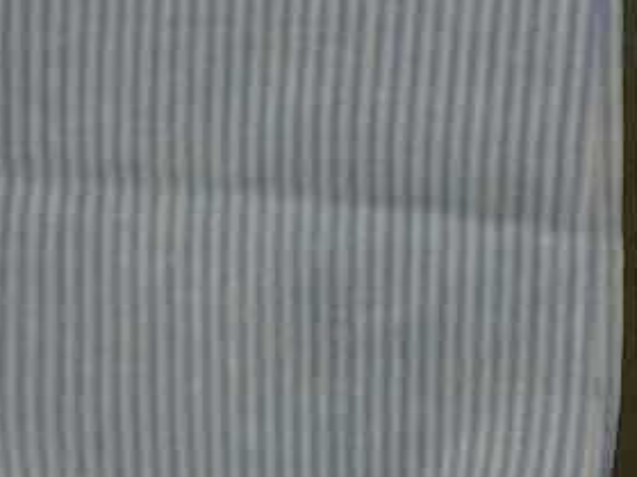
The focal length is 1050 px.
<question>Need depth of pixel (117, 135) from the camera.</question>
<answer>14.8 cm</answer>
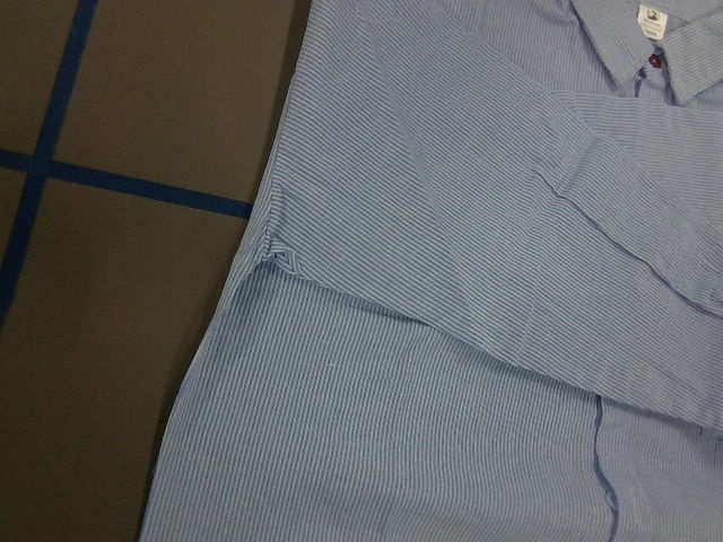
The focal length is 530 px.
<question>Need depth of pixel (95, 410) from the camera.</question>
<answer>27.1 cm</answer>
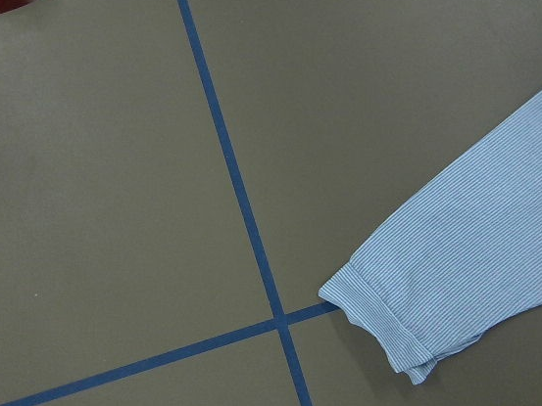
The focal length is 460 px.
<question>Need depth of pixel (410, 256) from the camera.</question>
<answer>40.5 cm</answer>
